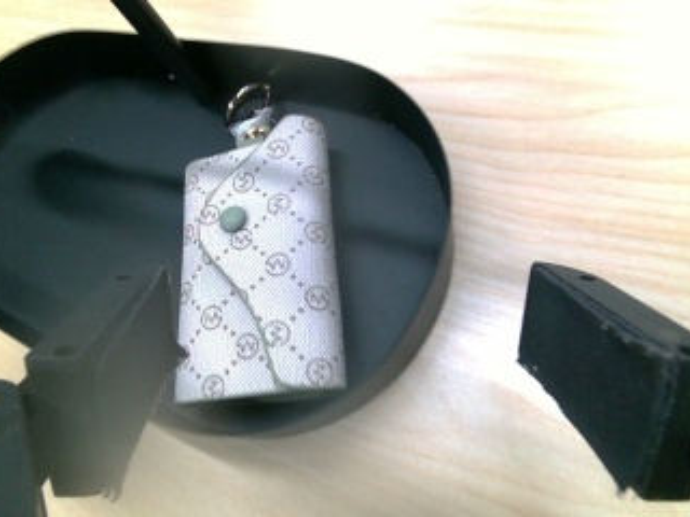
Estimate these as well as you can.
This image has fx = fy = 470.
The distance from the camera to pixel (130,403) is seventy-six millimetres.
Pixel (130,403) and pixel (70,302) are one hundred sixty-three millimetres apart.
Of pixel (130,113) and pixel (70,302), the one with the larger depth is pixel (130,113).
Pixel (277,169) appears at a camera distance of one hundred seventy-three millimetres.
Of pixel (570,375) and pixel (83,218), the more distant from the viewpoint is pixel (83,218).
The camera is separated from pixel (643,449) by seventy-two millimetres.
